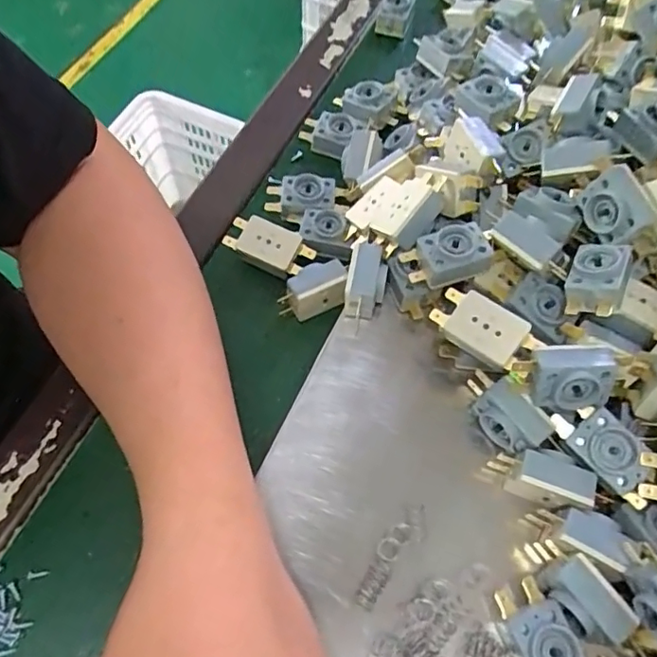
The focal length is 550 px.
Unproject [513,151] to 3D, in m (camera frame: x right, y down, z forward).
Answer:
(0.118, -0.112, 0.350)

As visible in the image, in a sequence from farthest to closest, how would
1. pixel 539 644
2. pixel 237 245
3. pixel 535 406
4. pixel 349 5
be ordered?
pixel 349 5
pixel 237 245
pixel 535 406
pixel 539 644

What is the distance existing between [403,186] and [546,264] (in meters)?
0.098

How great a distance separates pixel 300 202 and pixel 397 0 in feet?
0.777

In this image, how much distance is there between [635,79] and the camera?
0.380 meters

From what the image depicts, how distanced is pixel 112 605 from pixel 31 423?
0.359 ft

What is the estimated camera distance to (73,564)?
286 millimetres

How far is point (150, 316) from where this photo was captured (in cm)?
27.5

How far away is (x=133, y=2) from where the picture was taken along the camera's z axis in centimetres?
201.6

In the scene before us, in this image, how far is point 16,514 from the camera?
0.966ft

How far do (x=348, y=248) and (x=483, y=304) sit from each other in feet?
0.344

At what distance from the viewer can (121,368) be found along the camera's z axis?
0.909ft

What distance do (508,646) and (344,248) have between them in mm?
238

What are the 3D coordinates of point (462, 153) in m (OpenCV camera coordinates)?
(0.084, -0.109, 0.345)

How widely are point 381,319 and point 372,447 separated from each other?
7.9 centimetres

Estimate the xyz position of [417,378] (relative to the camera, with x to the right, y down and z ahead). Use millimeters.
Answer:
(53, 30, 328)

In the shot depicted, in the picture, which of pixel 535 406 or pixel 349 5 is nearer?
pixel 535 406

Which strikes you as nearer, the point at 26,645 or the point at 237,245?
the point at 26,645

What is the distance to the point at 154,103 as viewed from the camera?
1.126m

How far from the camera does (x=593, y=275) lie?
0.922ft

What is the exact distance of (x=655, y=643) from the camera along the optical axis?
0.807 feet

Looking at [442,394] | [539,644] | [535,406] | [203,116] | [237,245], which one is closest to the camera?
[539,644]

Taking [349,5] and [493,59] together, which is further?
[349,5]
